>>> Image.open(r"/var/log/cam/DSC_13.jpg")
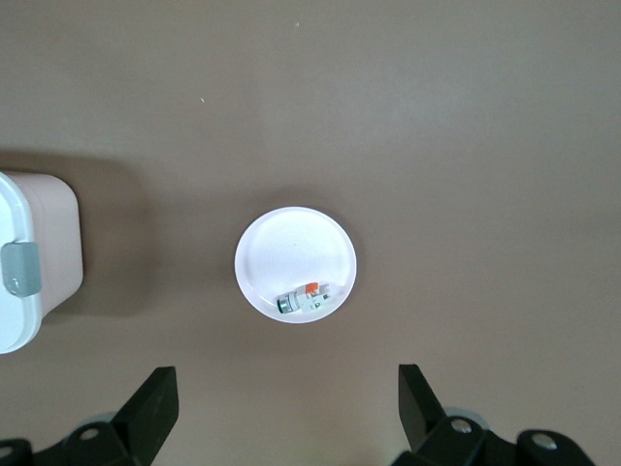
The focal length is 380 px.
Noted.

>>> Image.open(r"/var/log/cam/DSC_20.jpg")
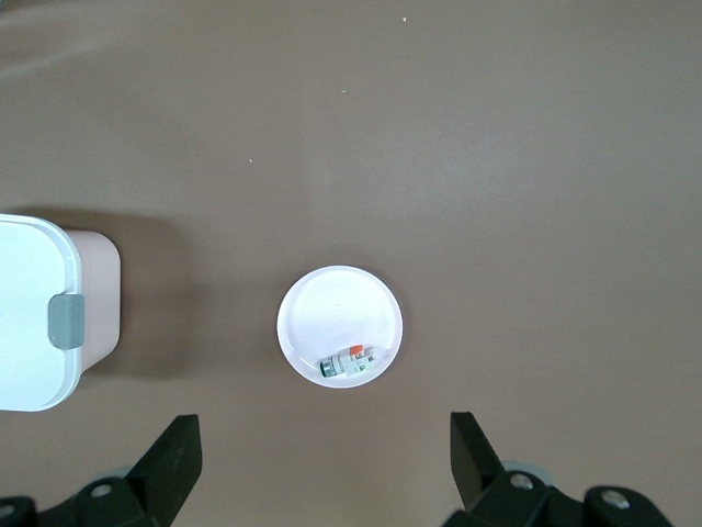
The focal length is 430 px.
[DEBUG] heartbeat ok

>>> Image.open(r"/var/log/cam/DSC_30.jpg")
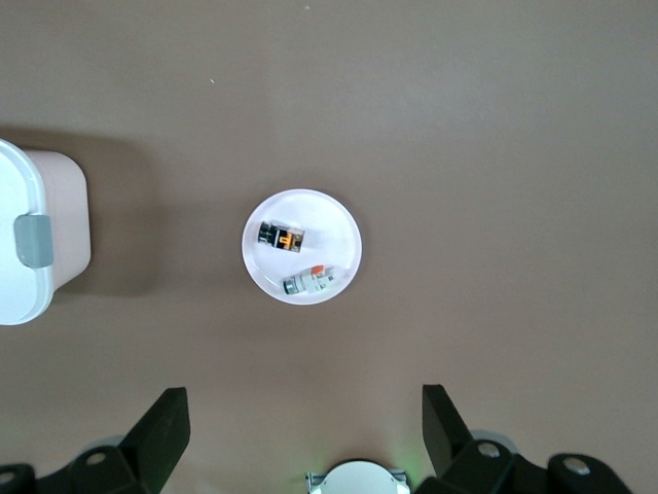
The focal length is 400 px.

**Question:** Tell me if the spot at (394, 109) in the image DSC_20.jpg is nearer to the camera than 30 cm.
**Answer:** No

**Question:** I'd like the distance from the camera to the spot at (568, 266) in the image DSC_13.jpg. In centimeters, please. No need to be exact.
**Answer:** Roughly 57 cm.

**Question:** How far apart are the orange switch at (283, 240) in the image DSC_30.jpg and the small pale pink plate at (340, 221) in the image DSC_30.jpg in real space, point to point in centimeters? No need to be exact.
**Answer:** I get 9 cm.

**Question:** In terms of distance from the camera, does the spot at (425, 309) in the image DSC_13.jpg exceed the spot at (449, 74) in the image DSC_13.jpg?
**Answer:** Yes

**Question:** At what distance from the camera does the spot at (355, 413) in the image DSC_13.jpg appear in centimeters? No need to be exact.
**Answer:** Looks like 64 cm.

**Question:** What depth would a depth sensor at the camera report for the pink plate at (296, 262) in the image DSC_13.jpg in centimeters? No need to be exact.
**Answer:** Approximately 58 cm.

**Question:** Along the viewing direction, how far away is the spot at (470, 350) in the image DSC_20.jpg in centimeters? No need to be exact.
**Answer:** Depth: 64 cm.

